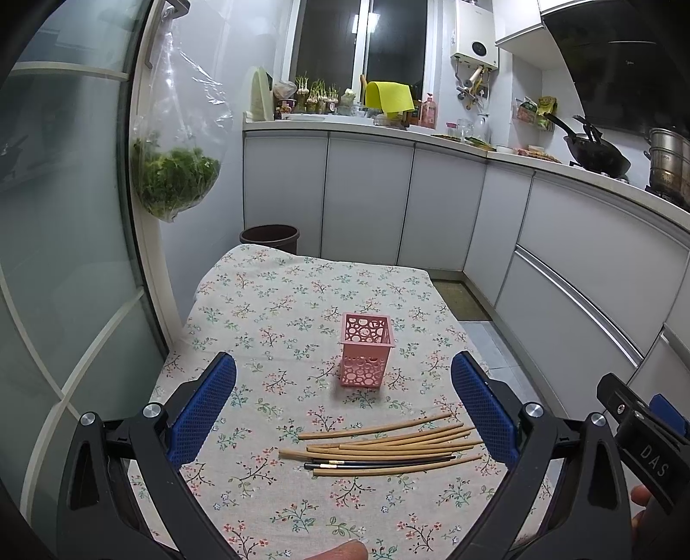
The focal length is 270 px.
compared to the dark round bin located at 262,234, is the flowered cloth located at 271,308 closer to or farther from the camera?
closer
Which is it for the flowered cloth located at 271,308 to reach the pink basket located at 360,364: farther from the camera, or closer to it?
closer
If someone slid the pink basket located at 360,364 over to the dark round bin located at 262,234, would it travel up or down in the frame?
up
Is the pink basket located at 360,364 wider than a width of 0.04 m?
Yep
